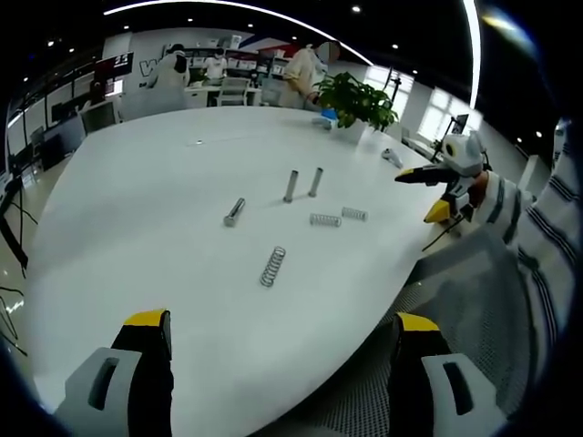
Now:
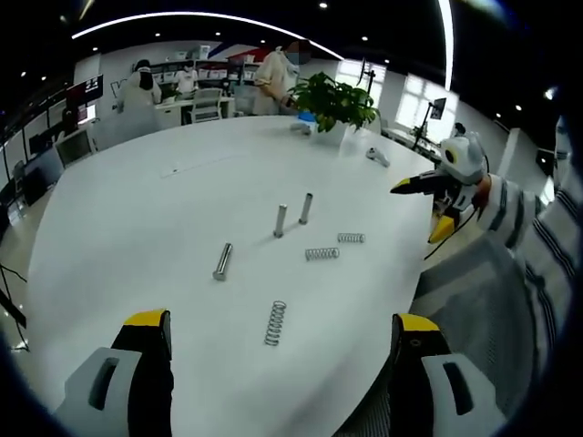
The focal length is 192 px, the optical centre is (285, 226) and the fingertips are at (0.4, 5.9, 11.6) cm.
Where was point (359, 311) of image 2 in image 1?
[353, 274]
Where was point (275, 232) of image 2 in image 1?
[285, 197]
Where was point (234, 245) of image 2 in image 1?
[247, 201]
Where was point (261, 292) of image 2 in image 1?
[265, 240]
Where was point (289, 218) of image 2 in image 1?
[299, 187]
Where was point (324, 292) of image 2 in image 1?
[323, 251]
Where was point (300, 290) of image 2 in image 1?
[301, 246]
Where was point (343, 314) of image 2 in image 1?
[338, 273]
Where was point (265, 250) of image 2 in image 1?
[273, 211]
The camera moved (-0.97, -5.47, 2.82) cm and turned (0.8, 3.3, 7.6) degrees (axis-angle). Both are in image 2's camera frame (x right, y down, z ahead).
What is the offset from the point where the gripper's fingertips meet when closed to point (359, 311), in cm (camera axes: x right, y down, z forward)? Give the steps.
In image 1: (353, 274)
Lens distortion: too large to triangulate
Depth: about 22.5 cm
Right of the camera: about 9.8 cm
Down from the camera: about 11.4 cm
Offset = (right, down, depth) - fingertips = (9.8, 11.4, 22.5) - (0.4, 5.9, 11.6) = (9.4, 5.5, 10.9) cm
Is that point where the fingertips would close? no
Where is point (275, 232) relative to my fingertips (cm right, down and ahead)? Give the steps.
In image 1: (285, 197)
Lens distortion: small
With the camera's turn undone = (285, 197) rotated by (-0.8, -3.3, -7.6) degrees = (270, 201)
Disparity in y = 201 - 232 = -31 px
Pixels from centre = 201 - 226 = -25 px
Depth = (focal length * move down - pixels from centre * move ahead) / disparity = (192 * (-5.47) - (-25) * 2.82) / (-31) = (-1050.24 - (-70.5)) / (-31) = -979.74 / (-31) = 31.6 cm
Right of the camera = (x - centre x) * depth / focal length = (275 - 285) * 31.6 / 192 = -1.6 cm
Down from the camera = (y - centre y) * depth / focal length = (232 - 226) * 31.6 / 192 = 1.0 cm
Offset = (right, down, depth) - fingertips = (-1.6, 1.0, 31.6) - (0.4, 5.9, 11.6) = (-2.0, -4.9, 20.0) cm
Is that point where the fingertips would close? no
